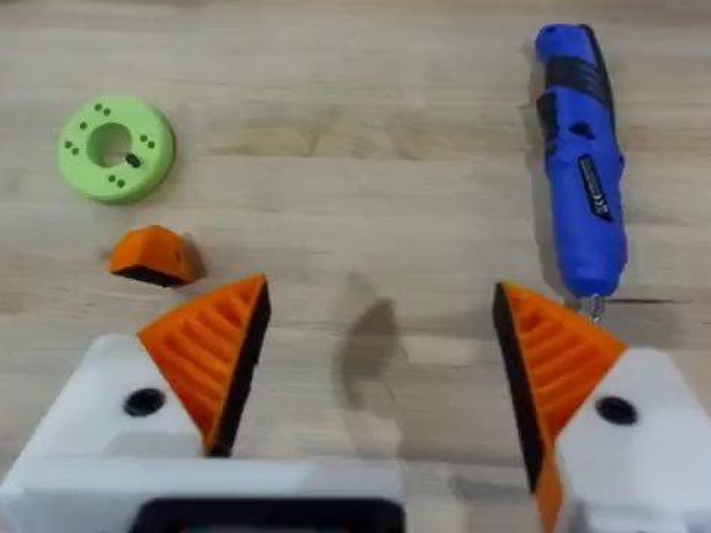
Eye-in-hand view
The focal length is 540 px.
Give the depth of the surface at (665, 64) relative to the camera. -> 42.3 cm
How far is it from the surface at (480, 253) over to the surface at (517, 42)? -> 18.0 cm
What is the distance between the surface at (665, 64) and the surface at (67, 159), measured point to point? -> 48.2 cm
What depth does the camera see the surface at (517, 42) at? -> 43.8 cm
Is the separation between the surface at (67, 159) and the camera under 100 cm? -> yes
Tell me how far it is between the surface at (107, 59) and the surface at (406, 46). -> 25.8 cm
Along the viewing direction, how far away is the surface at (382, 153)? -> 43.3 cm
